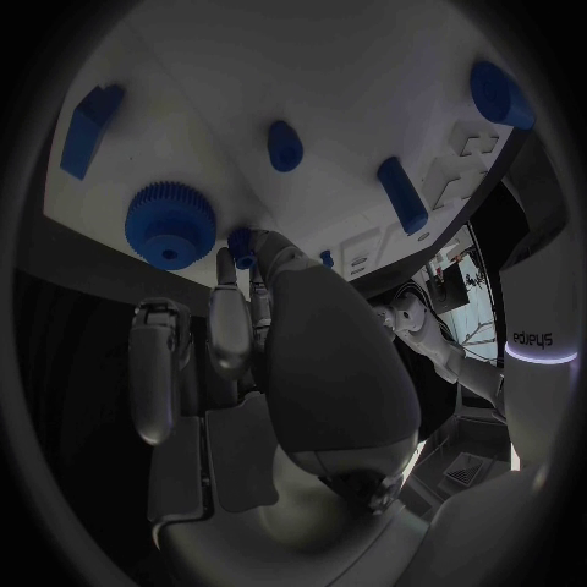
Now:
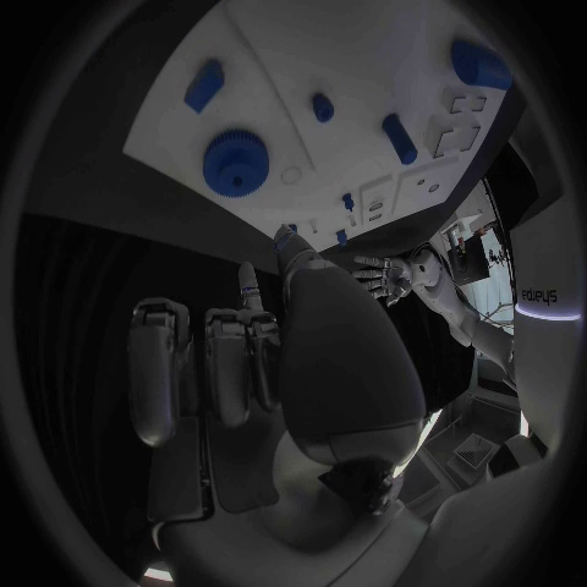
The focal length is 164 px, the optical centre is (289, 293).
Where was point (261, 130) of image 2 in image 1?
[197, 181]
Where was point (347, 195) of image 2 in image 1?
[326, 252]
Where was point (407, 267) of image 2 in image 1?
[390, 313]
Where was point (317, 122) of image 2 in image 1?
[275, 171]
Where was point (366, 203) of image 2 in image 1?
[348, 259]
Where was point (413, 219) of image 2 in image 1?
[397, 265]
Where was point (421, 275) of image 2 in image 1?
[405, 321]
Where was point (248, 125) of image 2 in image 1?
[179, 175]
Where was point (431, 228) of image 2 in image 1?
[413, 268]
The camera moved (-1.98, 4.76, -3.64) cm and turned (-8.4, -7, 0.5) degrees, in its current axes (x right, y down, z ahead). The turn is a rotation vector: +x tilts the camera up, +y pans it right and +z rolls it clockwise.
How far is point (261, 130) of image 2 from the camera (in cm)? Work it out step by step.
In image 1: (197, 181)
Lens distortion: too large to triangulate
Depth by eye ~ 11.0 cm
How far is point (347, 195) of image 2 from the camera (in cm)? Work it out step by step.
In image 1: (326, 252)
Lens distortion: too large to triangulate
Depth by eye ~ 21.3 cm
